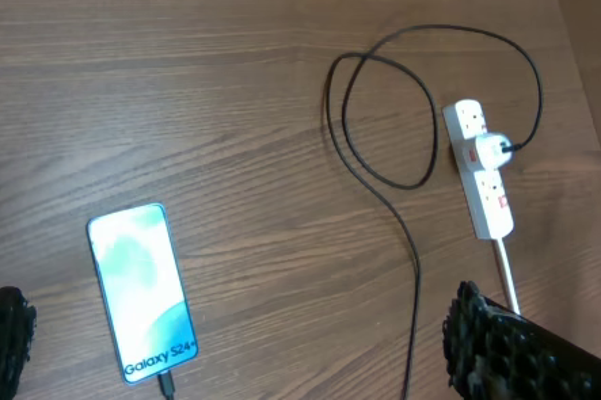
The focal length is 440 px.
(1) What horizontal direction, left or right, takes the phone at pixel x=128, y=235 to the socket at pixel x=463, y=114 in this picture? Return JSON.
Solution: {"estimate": "right"}
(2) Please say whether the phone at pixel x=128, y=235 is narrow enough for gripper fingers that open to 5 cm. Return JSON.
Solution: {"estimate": false}
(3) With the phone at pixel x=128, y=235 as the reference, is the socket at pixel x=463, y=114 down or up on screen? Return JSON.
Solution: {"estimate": "up"}
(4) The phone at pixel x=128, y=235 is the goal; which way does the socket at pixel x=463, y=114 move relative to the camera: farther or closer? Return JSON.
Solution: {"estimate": "closer"}
